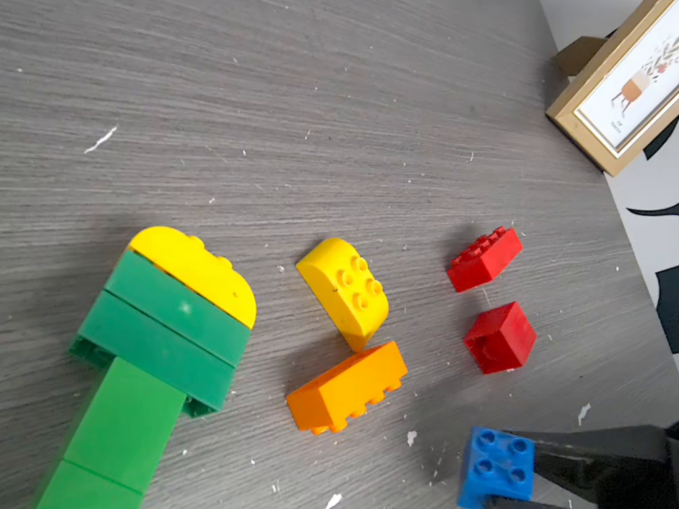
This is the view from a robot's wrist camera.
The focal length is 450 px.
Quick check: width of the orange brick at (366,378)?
1.1 inches

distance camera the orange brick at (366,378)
9.4 inches

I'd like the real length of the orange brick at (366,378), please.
2.7 inches

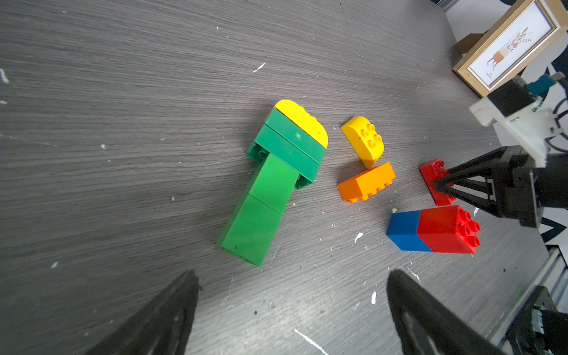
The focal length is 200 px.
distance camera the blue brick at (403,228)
9.2 inches

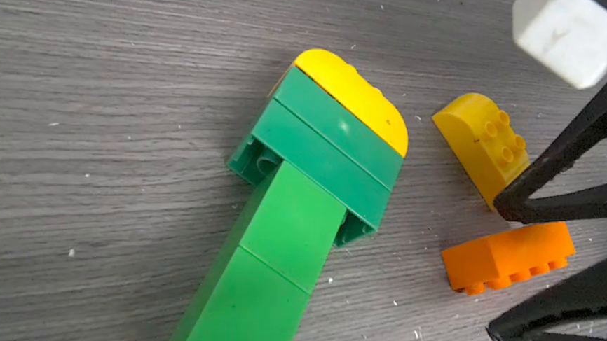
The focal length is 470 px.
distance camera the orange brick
8.7 inches

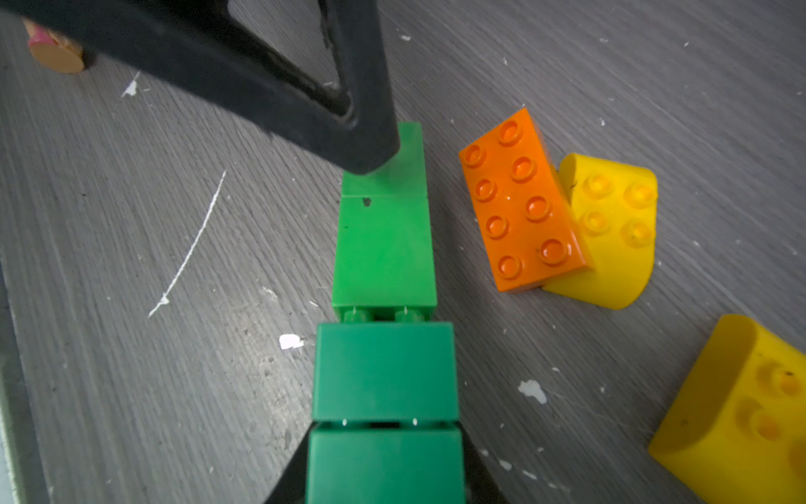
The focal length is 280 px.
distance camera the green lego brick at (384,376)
2.5 inches

